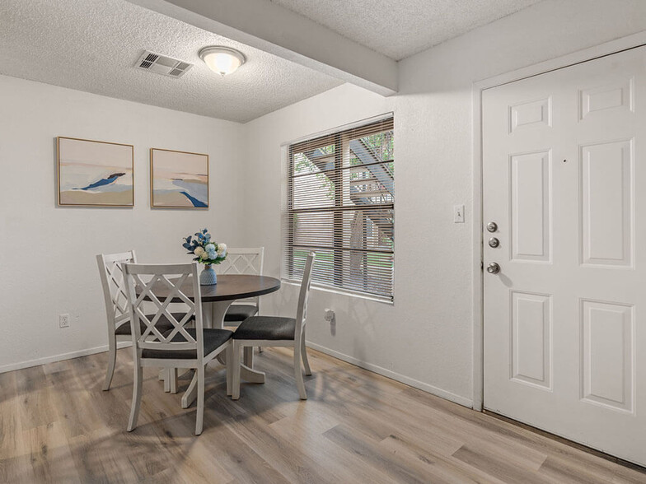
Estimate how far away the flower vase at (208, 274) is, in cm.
286.9
